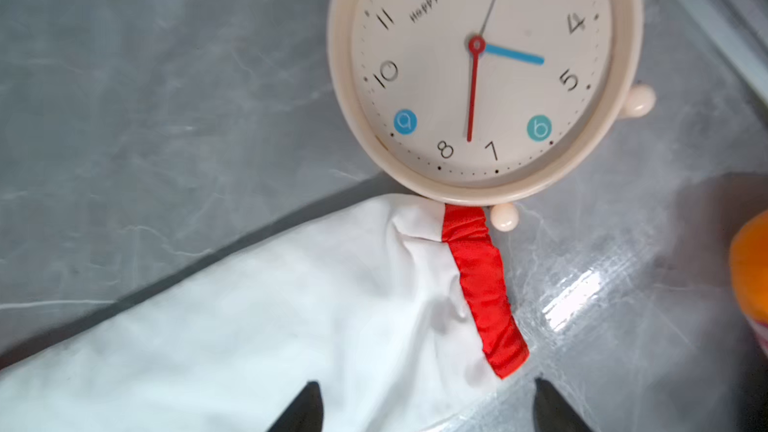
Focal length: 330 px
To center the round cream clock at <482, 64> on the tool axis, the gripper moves 2.8 centimeters to the right and 7.9 centimeters up.
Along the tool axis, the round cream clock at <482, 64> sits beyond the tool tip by 8.6 centimeters.
